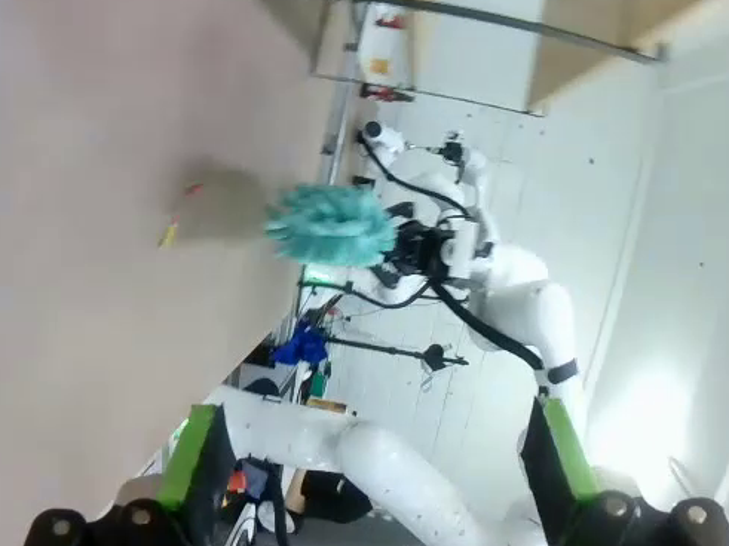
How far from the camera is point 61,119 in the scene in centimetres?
24.4

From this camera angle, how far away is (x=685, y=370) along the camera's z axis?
2314 millimetres

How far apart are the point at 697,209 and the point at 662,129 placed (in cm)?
71.6

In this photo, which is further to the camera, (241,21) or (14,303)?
(241,21)

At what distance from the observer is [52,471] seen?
0.943ft

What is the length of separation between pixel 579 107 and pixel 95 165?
10.644ft

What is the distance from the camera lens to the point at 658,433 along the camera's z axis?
242.4cm

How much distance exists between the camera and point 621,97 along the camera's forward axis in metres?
2.97

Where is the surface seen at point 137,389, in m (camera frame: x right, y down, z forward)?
(-0.185, 0.095, 0.405)

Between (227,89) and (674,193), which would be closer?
(227,89)

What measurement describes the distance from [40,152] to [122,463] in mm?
269

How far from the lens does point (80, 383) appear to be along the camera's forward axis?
31.6 cm

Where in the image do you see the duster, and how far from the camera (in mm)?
(328, 224), 428 mm

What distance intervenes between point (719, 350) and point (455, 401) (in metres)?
1.80

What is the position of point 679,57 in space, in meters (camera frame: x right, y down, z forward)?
(1.914, -1.314, 2.704)

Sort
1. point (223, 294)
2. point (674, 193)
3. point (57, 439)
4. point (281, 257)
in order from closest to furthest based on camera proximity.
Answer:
point (57, 439), point (223, 294), point (281, 257), point (674, 193)

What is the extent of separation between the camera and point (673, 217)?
266.7 centimetres

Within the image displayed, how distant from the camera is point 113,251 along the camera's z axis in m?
0.33
